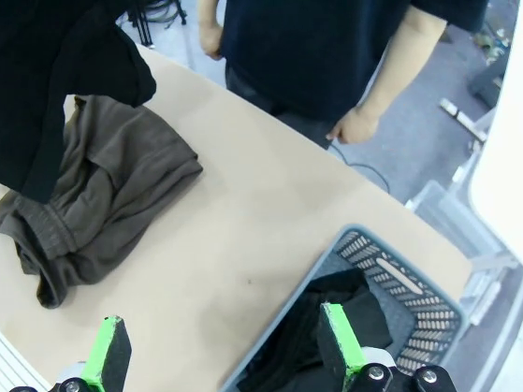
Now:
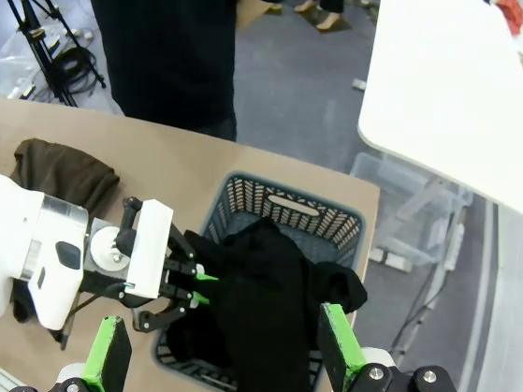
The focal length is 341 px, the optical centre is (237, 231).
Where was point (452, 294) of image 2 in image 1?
[467, 347]
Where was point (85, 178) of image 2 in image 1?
[161, 157]
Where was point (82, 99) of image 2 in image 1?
[158, 31]
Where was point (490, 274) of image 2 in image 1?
[507, 341]
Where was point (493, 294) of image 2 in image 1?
[503, 361]
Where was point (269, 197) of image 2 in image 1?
[378, 259]
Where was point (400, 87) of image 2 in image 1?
[517, 154]
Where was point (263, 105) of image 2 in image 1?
hidden
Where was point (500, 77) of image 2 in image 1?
out of view
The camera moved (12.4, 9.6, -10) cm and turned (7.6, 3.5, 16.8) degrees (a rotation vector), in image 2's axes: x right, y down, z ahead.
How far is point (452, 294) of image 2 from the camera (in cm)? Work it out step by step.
In image 1: (467, 347)
Lens distortion: too large to triangulate
Estimated depth ≈ 143.2 cm
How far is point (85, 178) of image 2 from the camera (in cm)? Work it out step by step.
In image 1: (161, 157)
Lens distortion: too large to triangulate
Estimated depth ≈ 58.8 cm
